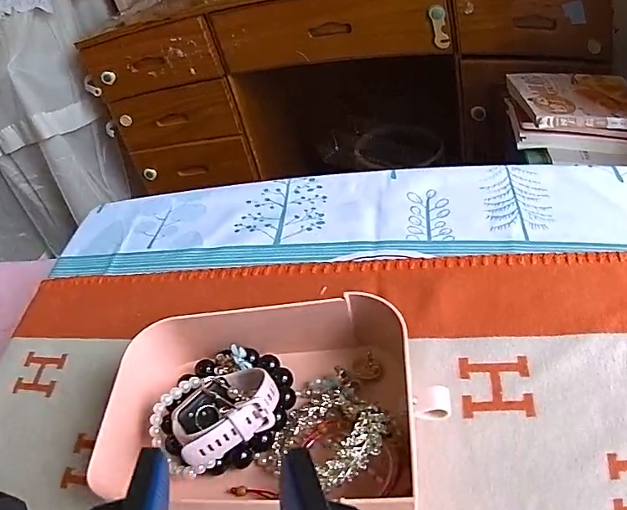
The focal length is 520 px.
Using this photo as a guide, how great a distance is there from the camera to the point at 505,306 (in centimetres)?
33.8

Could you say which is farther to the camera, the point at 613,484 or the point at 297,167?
the point at 297,167

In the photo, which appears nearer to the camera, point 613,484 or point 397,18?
point 613,484

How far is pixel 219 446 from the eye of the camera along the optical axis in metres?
0.252

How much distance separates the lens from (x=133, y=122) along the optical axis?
3.929 feet

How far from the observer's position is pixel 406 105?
4.502ft

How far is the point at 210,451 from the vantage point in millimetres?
251

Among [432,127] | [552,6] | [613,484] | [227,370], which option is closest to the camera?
[613,484]

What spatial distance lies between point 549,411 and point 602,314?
91mm

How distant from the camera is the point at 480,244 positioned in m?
0.390

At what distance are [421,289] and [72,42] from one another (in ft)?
3.954

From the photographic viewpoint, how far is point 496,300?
0.343 m

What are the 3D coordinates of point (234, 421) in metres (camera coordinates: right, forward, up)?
(-0.040, 0.255, -0.087)

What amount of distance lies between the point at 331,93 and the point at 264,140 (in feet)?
0.891

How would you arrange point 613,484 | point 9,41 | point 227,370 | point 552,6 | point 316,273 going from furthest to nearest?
point 9,41 > point 552,6 > point 316,273 > point 227,370 > point 613,484

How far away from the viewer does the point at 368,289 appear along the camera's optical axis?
0.372 metres

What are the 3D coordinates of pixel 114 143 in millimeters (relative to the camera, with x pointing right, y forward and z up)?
(-550, 1355, 329)

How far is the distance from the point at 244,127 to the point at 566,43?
2.450ft

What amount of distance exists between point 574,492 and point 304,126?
1310 millimetres

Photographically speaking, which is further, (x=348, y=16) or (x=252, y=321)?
(x=348, y=16)

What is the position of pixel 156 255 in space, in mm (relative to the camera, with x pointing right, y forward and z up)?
(-143, 458, 1)

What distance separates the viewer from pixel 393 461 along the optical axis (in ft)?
0.836

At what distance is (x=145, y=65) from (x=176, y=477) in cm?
102.9
